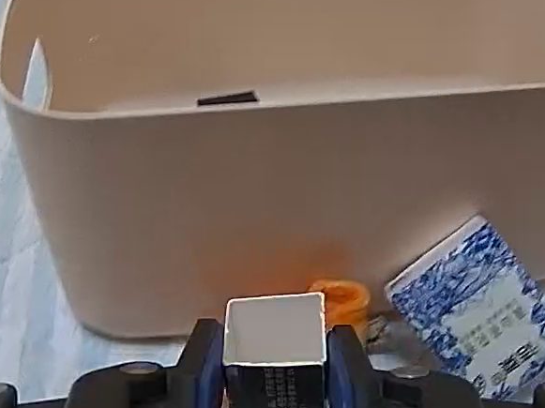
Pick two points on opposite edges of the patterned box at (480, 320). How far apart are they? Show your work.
True size: about 4.6 cm
Endpoints: (434, 357), (532, 280)
Apparent size = sqrt((532 - 434)^2 + (357 - 280)^2) = 125 px
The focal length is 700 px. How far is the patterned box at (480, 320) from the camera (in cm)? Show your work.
Distance = focal length * true size / apparent size = 700 * 4.6 / 125 = 25.8 cm
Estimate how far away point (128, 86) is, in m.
0.40
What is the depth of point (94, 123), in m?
0.20
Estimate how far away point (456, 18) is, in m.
0.42
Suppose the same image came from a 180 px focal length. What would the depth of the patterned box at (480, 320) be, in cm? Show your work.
Distance = focal length * true size / apparent size = 180 * 4.6 / 125 = 6.6 cm
